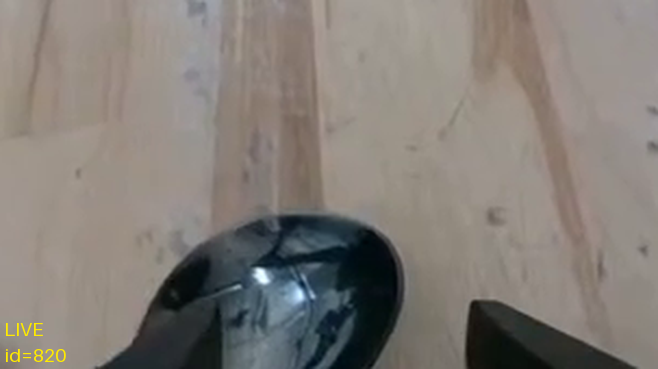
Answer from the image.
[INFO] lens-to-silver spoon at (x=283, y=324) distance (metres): 0.118
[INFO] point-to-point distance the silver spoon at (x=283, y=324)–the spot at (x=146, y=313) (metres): 0.030
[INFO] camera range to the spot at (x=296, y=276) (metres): 0.122
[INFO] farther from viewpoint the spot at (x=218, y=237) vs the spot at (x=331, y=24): spot at (x=331, y=24)
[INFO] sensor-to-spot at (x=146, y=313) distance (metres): 0.132
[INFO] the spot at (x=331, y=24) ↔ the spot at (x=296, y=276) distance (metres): 0.068
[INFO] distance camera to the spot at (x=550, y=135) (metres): 0.139
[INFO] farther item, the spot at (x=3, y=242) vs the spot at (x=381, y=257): spot at (x=3, y=242)
